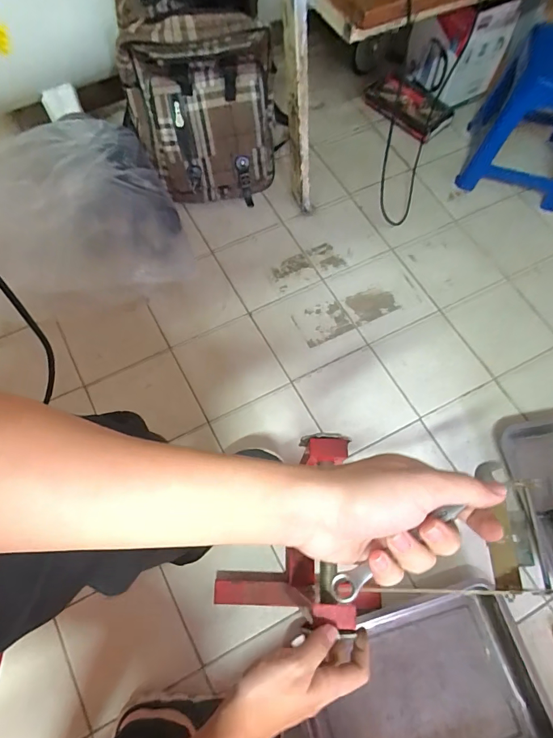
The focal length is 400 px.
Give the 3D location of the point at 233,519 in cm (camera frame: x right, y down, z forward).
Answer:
(-2.4, 8.6, 21.2)

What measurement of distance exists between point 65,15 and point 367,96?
2.361 ft

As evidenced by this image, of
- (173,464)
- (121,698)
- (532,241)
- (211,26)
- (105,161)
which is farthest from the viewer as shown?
(532,241)

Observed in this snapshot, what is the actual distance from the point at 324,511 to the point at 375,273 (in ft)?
2.77

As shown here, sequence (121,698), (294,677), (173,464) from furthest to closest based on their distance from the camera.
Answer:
(121,698) → (294,677) → (173,464)

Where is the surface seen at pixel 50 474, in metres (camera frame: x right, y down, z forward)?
(-0.117, 0.056, 0.195)

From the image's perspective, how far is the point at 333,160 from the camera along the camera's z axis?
44.20 inches

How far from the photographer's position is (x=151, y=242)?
35.69 inches

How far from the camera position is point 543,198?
3.349ft

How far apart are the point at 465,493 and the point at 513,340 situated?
796 millimetres

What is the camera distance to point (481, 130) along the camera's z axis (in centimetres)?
109.7

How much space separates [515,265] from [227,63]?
0.74 metres

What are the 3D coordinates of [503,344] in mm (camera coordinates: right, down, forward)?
(484, -42, 889)

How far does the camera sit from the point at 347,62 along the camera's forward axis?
47.01 inches

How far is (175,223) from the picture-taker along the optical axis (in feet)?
3.00

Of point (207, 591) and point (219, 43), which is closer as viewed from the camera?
point (207, 591)

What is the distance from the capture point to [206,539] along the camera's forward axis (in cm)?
21.7

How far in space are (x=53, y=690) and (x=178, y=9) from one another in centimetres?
117.5

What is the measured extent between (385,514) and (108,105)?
4.256 ft

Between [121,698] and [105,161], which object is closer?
[121,698]

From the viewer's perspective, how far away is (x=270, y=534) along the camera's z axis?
8.39 inches

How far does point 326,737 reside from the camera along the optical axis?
1.841ft

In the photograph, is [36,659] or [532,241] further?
[532,241]
